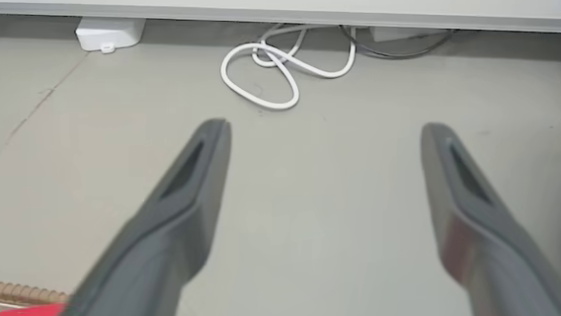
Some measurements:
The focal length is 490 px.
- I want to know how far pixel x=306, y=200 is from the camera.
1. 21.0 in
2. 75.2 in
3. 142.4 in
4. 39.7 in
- 1. 21.0 in
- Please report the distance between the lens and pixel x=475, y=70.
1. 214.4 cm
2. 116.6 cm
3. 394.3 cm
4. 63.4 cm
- 4. 63.4 cm
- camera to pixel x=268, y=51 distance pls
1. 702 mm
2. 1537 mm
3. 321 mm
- 1. 702 mm
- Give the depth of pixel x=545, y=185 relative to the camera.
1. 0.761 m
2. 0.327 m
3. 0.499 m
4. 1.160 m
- 3. 0.499 m
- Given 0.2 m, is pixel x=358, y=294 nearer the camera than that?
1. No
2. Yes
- 1. No
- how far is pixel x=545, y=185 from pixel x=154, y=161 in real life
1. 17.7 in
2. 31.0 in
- 1. 17.7 in
